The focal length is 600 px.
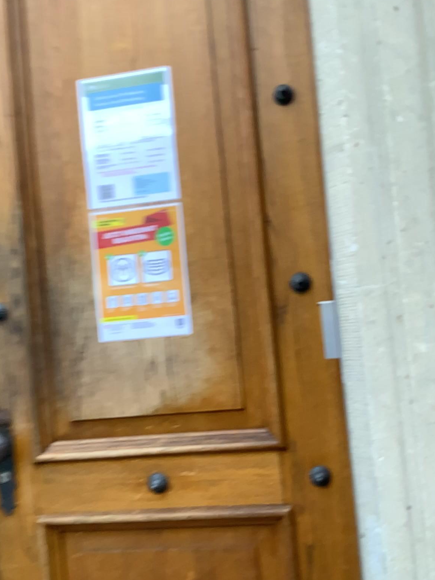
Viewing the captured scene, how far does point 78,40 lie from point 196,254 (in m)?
0.58

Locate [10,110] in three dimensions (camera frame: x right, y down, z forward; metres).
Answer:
(-0.49, -0.43, 1.43)

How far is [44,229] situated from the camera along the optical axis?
141cm

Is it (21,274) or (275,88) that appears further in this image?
(21,274)

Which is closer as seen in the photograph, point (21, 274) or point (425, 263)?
point (425, 263)

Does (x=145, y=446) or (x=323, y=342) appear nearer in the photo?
(x=323, y=342)

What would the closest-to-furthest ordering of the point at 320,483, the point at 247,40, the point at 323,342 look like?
the point at 323,342 < the point at 320,483 < the point at 247,40

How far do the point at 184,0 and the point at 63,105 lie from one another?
0.37 metres

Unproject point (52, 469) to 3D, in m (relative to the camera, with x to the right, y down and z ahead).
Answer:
(-0.38, 0.41, 1.36)

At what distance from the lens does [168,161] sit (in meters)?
1.35

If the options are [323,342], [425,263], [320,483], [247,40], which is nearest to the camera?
[425,263]

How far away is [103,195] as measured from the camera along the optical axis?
54.1 inches

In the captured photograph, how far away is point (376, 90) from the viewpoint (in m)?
0.88

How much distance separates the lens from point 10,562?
137cm

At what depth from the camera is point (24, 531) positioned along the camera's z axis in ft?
4.47

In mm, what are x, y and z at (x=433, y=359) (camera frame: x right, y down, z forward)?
(305, 98, 840)

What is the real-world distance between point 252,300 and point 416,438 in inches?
21.3

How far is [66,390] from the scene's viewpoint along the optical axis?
4.51 ft

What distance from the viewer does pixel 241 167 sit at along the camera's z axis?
132 cm

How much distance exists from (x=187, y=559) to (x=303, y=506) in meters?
0.29

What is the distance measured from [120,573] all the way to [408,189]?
1.04m

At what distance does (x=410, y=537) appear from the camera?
841mm

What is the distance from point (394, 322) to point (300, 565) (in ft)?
2.18
